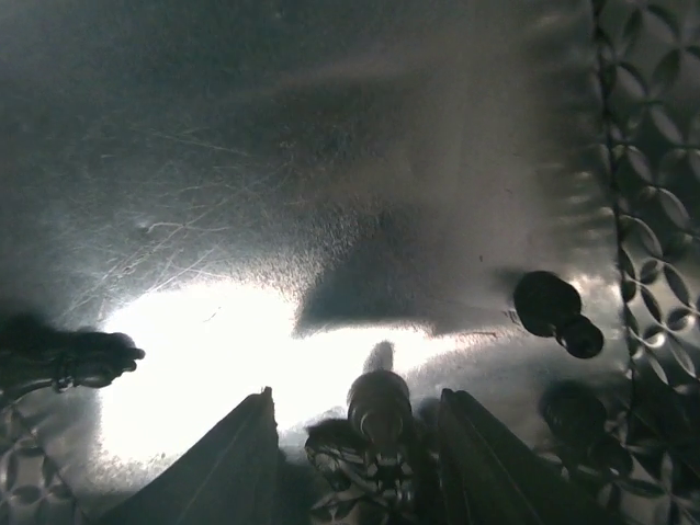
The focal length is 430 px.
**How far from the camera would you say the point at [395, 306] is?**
about 11.4 centimeters

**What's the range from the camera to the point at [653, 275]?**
about 9.9 centimeters

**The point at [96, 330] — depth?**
about 11.4 centimeters

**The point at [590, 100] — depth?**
about 9.9 centimeters

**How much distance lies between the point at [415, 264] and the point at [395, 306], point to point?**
about 1.2 centimeters

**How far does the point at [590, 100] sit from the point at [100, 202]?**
about 11.9 centimeters

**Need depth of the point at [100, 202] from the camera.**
about 10.3 centimeters

